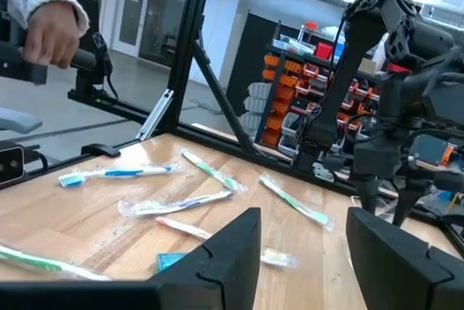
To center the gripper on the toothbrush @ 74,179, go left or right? left
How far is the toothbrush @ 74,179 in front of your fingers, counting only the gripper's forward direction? roughly 297 mm
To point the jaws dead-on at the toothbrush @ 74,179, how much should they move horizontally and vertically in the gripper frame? 293 mm left, 111 mm down
